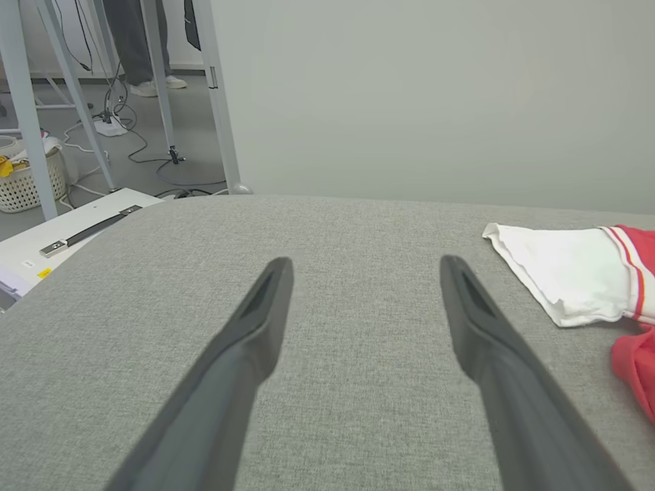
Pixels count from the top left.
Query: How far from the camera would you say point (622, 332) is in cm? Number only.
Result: 22.4
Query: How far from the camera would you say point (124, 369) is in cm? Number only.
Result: 22.8
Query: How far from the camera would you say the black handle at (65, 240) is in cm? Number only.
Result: 67.3
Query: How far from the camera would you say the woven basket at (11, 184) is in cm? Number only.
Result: 102.1
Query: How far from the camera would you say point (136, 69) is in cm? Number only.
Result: 209.3
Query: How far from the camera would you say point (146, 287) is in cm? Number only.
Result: 29.1
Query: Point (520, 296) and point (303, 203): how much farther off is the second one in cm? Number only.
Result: 14.9
